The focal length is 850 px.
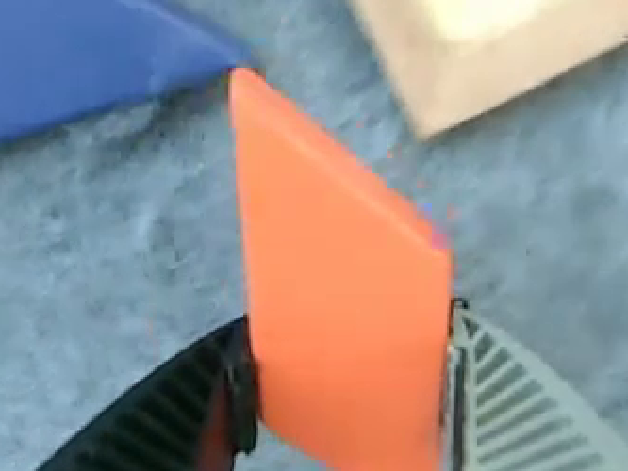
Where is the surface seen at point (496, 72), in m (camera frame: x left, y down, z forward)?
(-0.030, -0.026, 0.137)

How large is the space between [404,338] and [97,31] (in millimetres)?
70

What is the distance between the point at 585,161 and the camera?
0.151 meters

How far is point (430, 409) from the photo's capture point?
123mm

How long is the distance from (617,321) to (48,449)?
12.0 centimetres

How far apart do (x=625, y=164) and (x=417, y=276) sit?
0.060m

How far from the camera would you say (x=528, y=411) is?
0.102 metres

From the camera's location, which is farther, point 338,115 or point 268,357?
point 338,115

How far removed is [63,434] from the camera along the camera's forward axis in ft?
0.593

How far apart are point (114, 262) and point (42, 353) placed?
2.6cm

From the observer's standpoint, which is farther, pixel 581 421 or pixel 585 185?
pixel 585 185

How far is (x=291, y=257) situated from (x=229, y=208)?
4.6 centimetres

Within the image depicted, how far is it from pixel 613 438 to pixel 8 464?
0.135 m

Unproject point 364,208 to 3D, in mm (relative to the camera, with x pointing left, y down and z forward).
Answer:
(-7, -4, 110)

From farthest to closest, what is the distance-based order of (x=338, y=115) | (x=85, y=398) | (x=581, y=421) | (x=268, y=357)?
1. (x=85, y=398)
2. (x=338, y=115)
3. (x=268, y=357)
4. (x=581, y=421)

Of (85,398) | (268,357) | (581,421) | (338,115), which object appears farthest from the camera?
(85,398)

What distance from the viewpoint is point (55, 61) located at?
0.140 m

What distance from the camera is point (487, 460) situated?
0.094m

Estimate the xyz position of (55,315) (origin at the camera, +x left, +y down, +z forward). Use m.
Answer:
(0.051, 0.016, 0.169)

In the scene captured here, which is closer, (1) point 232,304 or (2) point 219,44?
(2) point 219,44

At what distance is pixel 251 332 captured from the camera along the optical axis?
122 mm

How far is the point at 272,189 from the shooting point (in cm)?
11.3

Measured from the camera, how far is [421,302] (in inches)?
4.47
